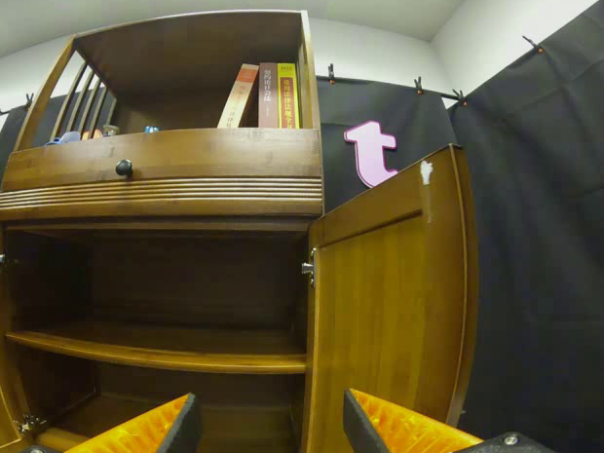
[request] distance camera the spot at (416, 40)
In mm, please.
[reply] Depth: 1817 mm.
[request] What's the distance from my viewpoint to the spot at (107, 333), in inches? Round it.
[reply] Roughly 18 in.
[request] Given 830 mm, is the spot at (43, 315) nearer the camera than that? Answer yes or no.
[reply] Yes.
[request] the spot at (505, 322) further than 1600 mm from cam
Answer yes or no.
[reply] No.
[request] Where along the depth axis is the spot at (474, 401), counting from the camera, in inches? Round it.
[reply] Around 27 in.
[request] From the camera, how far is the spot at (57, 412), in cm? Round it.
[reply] The spot at (57, 412) sits about 39 cm away.
